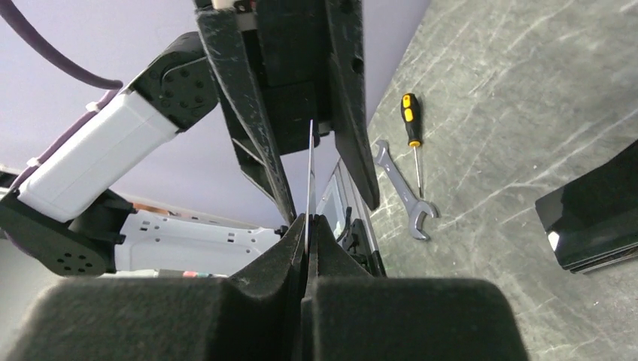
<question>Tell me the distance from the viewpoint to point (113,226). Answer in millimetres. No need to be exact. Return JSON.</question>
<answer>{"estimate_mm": 381}</answer>
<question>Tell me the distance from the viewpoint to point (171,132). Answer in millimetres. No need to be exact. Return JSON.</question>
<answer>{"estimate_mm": 297}</answer>
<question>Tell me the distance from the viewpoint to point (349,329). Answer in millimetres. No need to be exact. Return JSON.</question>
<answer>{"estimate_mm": 30}</answer>
